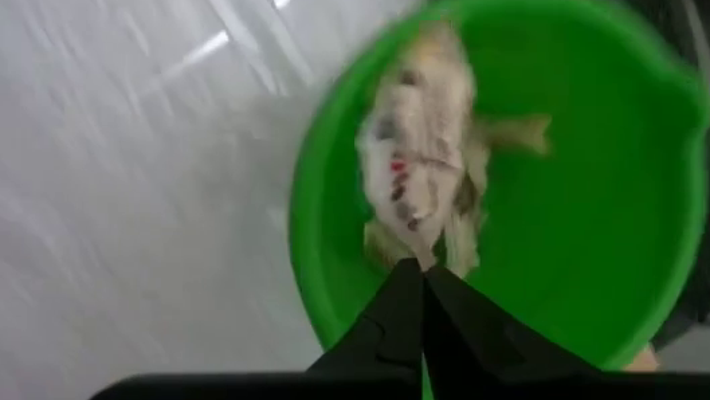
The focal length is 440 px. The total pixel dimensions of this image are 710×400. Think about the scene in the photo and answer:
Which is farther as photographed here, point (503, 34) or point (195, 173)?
point (195, 173)

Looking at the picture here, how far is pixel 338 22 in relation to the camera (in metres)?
0.26

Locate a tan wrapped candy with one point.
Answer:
(414,157)

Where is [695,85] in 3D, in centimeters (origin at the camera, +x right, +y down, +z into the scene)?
(12.9, -4.3, 15.7)

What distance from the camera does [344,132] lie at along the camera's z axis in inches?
5.68

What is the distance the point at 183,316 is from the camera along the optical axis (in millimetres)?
278

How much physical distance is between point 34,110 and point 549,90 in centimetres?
26.7

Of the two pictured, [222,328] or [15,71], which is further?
[222,328]

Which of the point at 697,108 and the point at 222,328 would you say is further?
the point at 222,328

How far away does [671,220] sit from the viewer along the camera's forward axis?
7.19 inches

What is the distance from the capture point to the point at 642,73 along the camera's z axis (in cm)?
16.3

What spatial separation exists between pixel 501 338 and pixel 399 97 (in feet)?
0.29

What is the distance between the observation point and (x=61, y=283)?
0.26m

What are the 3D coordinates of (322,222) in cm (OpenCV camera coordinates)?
(-1.1, 0.8, 15.1)

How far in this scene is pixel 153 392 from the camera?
36 millimetres

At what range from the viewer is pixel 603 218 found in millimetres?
214

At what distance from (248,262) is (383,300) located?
0.702 ft

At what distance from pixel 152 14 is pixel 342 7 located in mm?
106
